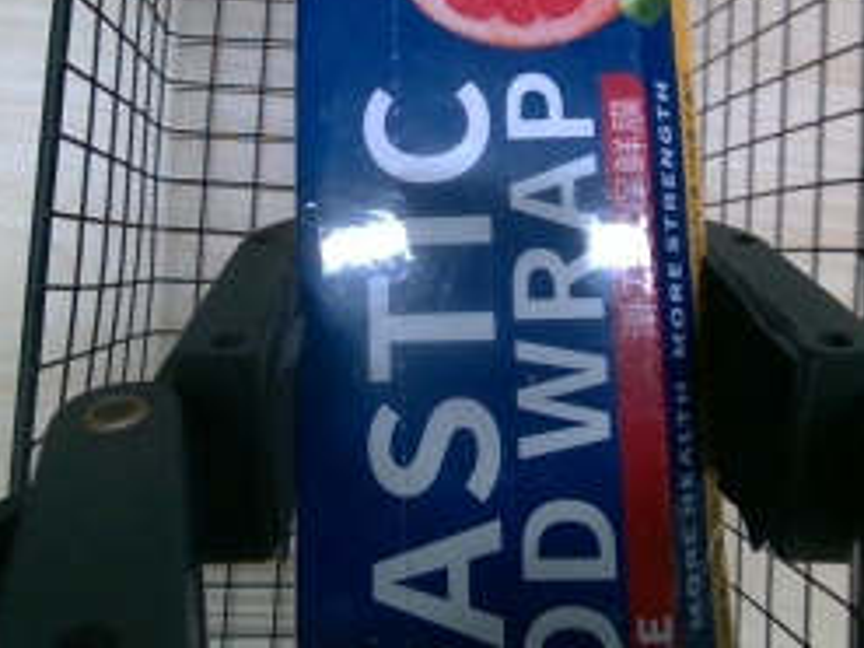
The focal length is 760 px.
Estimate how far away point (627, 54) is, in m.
0.083
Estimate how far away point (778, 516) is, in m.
0.072
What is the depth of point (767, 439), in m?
0.072
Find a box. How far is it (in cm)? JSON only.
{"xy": [505, 523], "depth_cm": 7.6}
